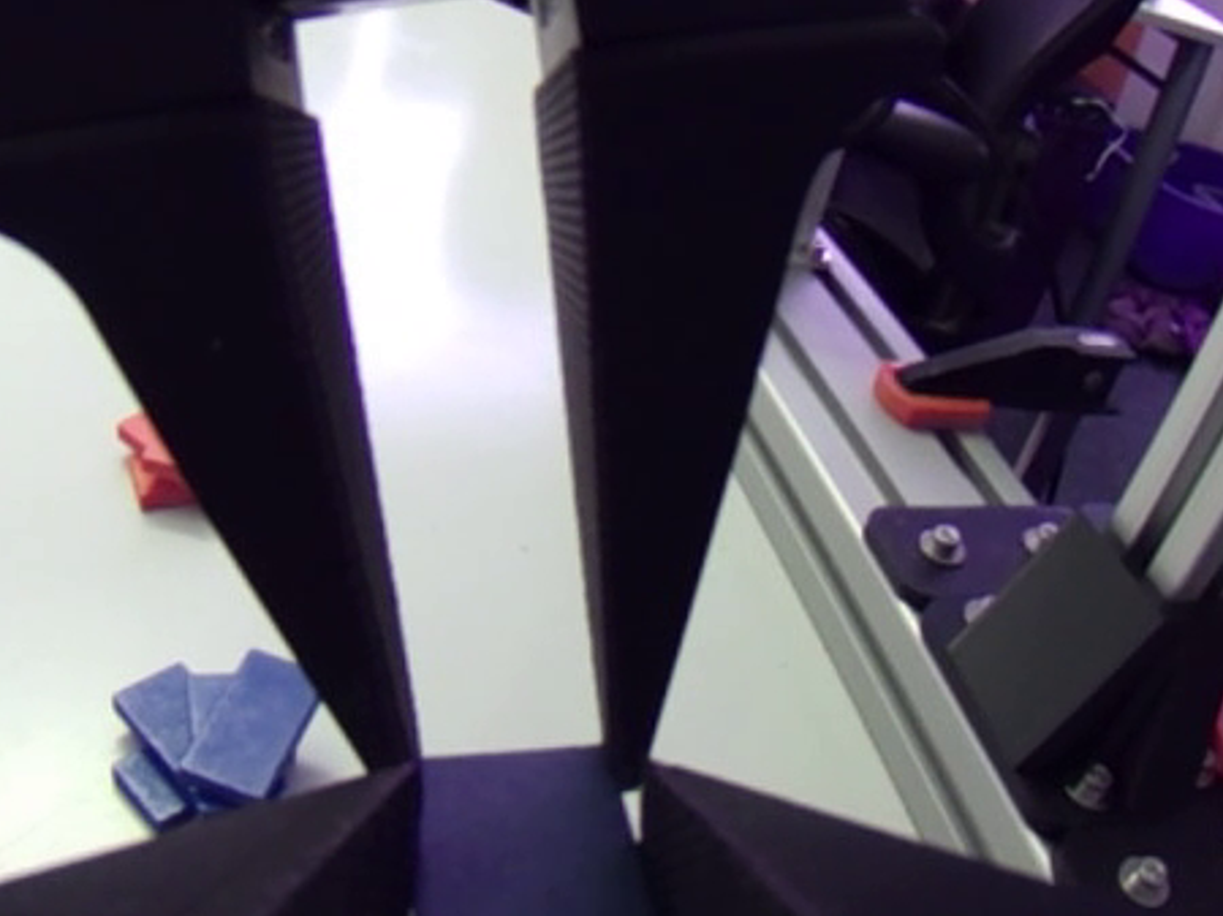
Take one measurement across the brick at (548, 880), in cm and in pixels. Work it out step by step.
Real size ≈ 2.0 cm
Opposite edges: (417, 890), (642, 874)
Size in the image = √((642 - 417)² + (890 - 874)²) = 226 px
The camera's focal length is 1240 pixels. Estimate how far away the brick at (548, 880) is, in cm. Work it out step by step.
Distance from the camera = focal length · real size / size in the image = 1240 · 2.0 / 226 = 11.0 cm
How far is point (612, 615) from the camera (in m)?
0.120
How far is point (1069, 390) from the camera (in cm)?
42.6
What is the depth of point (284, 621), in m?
0.116
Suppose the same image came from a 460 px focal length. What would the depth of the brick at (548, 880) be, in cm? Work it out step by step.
Distance from the camera = focal length · real size / size in the image = 460 · 2.0 / 226 = 4.1 cm
